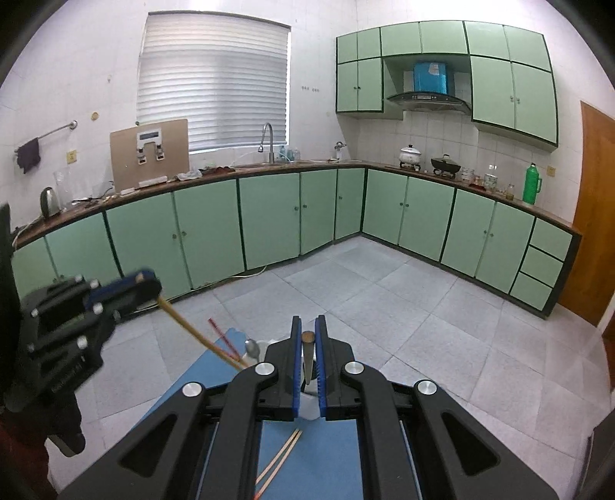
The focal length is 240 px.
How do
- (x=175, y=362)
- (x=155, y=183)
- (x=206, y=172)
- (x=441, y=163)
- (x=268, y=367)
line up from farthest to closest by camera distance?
(x=441, y=163)
(x=206, y=172)
(x=155, y=183)
(x=175, y=362)
(x=268, y=367)

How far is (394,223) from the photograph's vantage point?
2.198 meters

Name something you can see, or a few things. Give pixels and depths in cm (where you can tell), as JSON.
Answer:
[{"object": "similar dark utensil", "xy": [309, 356]}, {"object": "tiled floor", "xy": [403, 292], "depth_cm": 161.2}, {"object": "white holder", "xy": [261, 348]}, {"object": "long wooden chopstick", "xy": [197, 335]}]

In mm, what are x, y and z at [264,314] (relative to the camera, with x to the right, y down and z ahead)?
(-264, 323, 1398)

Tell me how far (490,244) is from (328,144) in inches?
78.50

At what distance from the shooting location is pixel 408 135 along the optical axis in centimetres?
222.9

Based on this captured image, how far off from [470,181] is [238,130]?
206.1cm

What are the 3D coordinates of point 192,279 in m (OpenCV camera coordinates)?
(-0.778, 0.118, 1.464)

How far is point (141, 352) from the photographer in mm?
1016

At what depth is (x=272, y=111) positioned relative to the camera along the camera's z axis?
6.220 ft

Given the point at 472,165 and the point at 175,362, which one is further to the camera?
the point at 472,165

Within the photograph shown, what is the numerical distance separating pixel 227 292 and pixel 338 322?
796 mm

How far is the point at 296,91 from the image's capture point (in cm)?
193.7

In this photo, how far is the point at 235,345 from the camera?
0.550m

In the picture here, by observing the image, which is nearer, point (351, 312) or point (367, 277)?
point (351, 312)

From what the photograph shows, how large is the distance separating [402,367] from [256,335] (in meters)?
0.798

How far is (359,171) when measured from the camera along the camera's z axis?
2195 millimetres

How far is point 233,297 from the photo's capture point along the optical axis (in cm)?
153.5
